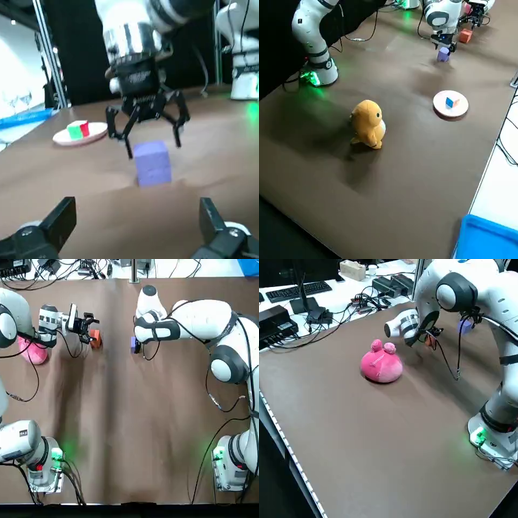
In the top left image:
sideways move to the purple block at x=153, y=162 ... right 11 mm
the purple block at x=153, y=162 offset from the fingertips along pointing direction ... 203 mm
